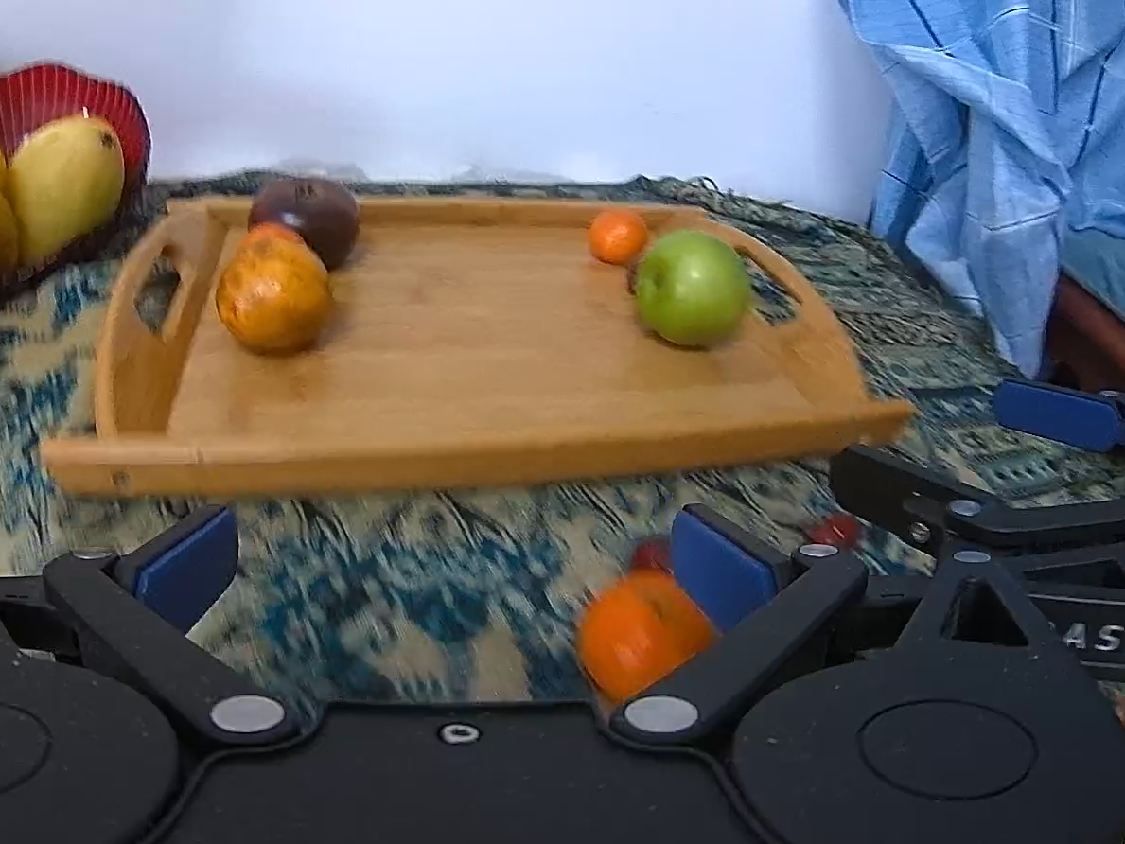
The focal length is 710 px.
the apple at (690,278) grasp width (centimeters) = 6
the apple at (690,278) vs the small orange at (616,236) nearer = apple
